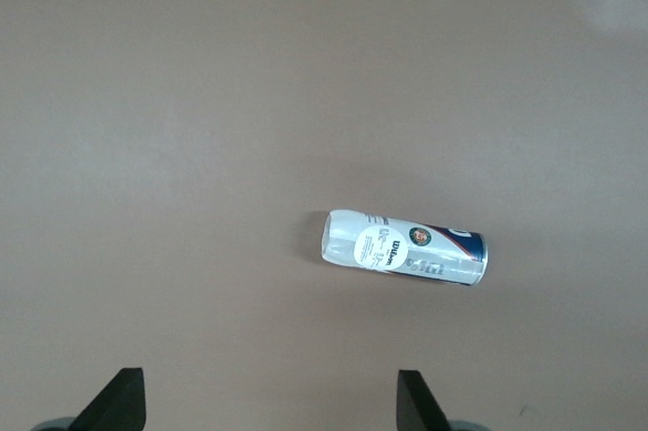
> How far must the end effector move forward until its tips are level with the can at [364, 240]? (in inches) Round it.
15 in
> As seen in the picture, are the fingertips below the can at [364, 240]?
yes
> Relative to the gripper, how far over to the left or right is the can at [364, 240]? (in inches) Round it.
right: 4 in
